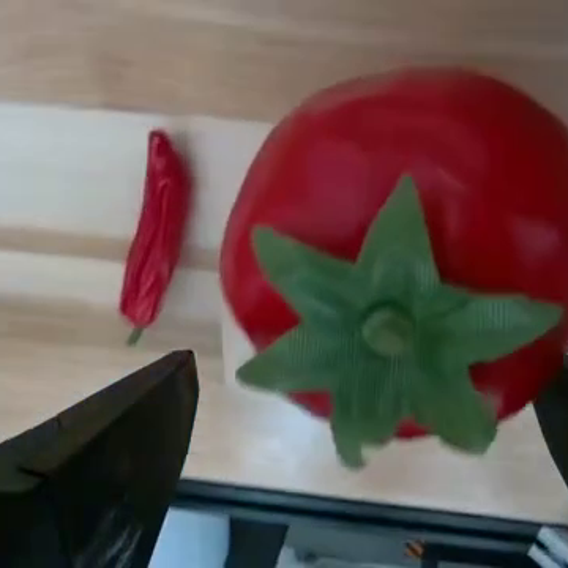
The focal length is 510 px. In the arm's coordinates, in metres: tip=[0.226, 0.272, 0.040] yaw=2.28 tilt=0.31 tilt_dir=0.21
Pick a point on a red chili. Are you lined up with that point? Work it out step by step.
Red chili: pixel (152, 232)
Going straight down, the gripper lands at: (379, 267)
Error right in the picture ≈ -0.060 m
Error up in the picture ≈ 0.011 m
Picture right, in the arm's axes = (cos(yaw), sin(yaw)) = (cos(2.28), sin(2.28)) = (-0.651, 0.759)
Picture up, in the arm's axes = (-sin(yaw), cos(yaw)) = (-0.759, -0.651)
Move = error right × picture right + error up × picture up = -0.060 × (-0.651, 0.759) + 0.011 × (-0.759, -0.651) = (0.031, -0.053) m
Goal = tip + move = (0.226, 0.272) + (0.031, -0.053) = (0.257, 0.219) m
Distance to move = √(0.031² + (-0.053)²) = 0.061 m
Lined up (within 0.02 m)? 0.061 ≥ 0.02, so no
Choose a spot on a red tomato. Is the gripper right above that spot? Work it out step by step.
Red tomato: pixel (414, 259)
Going straight down, the gripper lands at: (379, 267)
Error right in the picture ≈ 0.005 m
Error up in the picture ≈ 0.041 m
Picture right, in the arm's axes = (cos(yaw), sin(yaw)) = (cos(2.28), sin(2.28)) = (-0.651, 0.759)
Picture up, in the arm's axes = (-sin(yaw), cos(yaw)) = (-0.759, -0.651)
Move = error right × picture right + error up × picture up = 0.005 × (-0.651, 0.759) + 0.041 × (-0.759, -0.651) = (-0.034, -0.023) m
Goal = tip + move = (0.226, 0.272) + (-0.034, -0.023) = (0.192, 0.249) m
Distance to move = √((-0.034)² + (-0.023)²) = 0.041 m
Lined up (within 0.02 m)? 0.041 ≥ 0.02, so no
